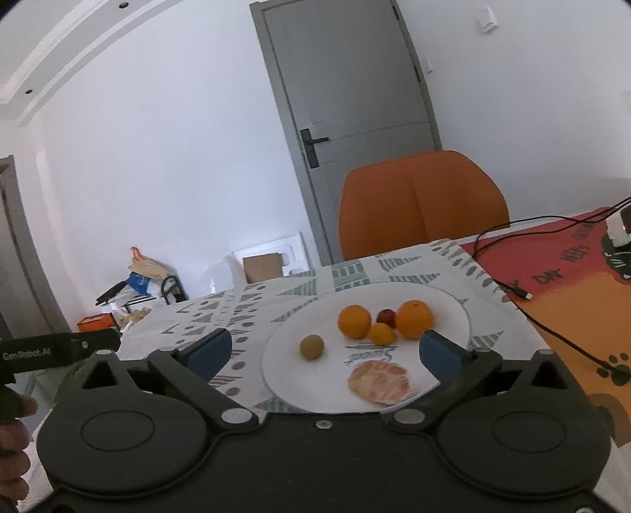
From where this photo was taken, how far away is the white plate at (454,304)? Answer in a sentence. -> It's about 27.8 cm away.
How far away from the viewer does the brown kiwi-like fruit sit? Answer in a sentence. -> The brown kiwi-like fruit sits about 30.5 cm away.
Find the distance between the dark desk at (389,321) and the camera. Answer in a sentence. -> I don't see a dark desk.
